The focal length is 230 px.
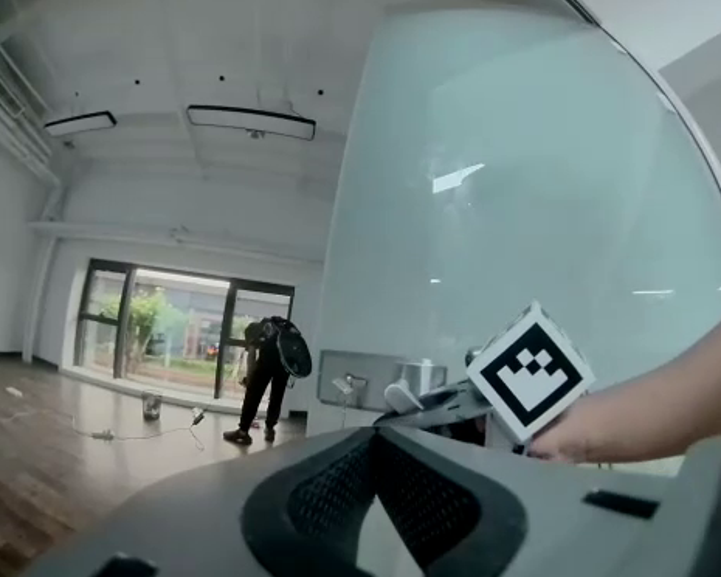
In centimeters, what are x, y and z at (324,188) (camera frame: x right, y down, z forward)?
(-53.6, -150.3, 338.4)

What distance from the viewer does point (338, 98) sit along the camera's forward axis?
2046mm

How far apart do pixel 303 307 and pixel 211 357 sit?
152.4 centimetres

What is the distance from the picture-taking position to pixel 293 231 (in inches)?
124.81

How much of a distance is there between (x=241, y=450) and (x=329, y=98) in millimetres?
3459

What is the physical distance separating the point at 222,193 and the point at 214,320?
181.2 cm

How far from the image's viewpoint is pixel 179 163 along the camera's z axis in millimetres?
2750

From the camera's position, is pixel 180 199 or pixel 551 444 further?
pixel 180 199

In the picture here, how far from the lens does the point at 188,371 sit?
2.837 metres

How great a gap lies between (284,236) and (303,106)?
1.619 meters

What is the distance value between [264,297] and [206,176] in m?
1.987

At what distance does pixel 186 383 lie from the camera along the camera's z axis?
2.795 metres

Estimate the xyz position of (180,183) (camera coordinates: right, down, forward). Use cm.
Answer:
(-261.1, -156.9, 284.6)

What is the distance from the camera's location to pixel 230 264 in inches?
121.71

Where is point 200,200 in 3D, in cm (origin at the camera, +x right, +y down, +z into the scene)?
(-224.5, -126.9, 289.8)

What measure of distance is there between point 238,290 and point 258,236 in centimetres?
82.7

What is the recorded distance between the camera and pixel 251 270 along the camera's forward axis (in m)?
3.155

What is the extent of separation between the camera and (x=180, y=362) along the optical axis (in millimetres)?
2832

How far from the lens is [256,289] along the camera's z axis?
10.507ft
